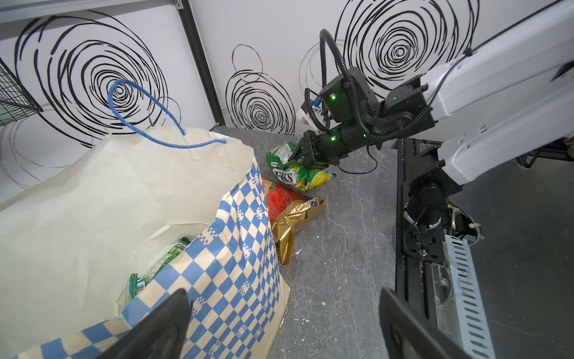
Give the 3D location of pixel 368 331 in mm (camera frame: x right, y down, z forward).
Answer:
(135, 224, 323)

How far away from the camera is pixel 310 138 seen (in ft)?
1.448

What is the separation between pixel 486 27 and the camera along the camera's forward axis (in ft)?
1.457

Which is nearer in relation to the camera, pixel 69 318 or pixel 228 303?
pixel 228 303

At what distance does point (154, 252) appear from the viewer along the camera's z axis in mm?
409

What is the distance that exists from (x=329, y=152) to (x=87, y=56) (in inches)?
24.32

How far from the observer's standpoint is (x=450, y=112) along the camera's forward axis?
0.298 metres

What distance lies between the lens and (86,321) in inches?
12.23

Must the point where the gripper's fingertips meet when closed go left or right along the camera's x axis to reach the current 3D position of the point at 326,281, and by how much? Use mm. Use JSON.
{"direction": "right", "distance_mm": 80}

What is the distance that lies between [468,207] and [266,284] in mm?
497

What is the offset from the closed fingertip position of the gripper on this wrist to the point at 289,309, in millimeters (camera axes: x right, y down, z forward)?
(9, 159, 260)

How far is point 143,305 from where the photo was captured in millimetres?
127

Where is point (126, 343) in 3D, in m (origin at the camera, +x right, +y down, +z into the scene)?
(-0.049, 0.047, 0.062)

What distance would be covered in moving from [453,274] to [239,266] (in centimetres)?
40.1

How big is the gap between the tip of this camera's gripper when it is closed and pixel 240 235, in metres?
0.108

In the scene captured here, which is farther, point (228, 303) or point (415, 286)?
point (415, 286)

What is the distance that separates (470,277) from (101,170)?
62.2cm

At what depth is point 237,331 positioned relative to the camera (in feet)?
0.695

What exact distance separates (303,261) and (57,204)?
1.275ft

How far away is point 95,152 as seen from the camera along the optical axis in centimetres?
27.2

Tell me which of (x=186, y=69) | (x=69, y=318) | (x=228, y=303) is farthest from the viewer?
(x=186, y=69)

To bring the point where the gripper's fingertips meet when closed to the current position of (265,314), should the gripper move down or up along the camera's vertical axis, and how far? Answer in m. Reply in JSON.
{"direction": "down", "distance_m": 0.104}

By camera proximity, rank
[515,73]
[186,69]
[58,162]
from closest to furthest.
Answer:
[515,73], [58,162], [186,69]

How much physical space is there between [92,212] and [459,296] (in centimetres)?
60.0

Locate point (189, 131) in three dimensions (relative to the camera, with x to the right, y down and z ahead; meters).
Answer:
(-0.136, -0.069, 0.287)

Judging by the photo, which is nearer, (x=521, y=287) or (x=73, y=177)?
(x=73, y=177)

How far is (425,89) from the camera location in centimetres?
29.5
